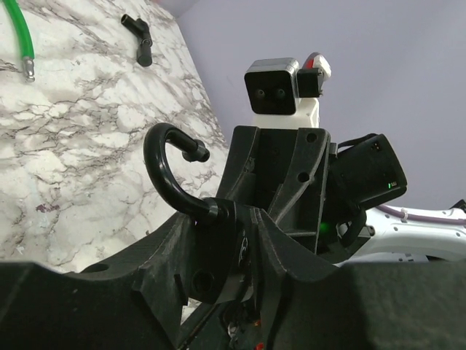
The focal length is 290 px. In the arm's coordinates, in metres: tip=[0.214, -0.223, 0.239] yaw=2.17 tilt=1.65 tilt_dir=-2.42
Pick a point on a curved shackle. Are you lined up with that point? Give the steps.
Curved shackle: at (202, 211)
Going straight down, the gripper lands at: (222, 214)
Offset right in the image ≈ -0.019 m
Offset up in the image ≈ -0.011 m
Image right, in the arm's axes = (cos(yaw), sin(yaw)) = (cos(2.17), sin(2.17)) = (-0.564, 0.826)
Image up, in the arm's axes = (-sin(yaw), cos(yaw)) = (-0.826, -0.564)
Move = offset right * image right + offset up * image up = -0.019 * (-0.564, 0.826) + (-0.011) * (-0.826, -0.564) = (0.020, -0.009) m
New position = tip + move = (0.214, -0.223) + (0.020, -0.009) = (0.234, -0.232) m
Distance to move = sqrt(0.020^2 + (-0.009)^2) = 0.022 m
Lined up (within 0.02 m)? 0.022 >= 0.02, so no
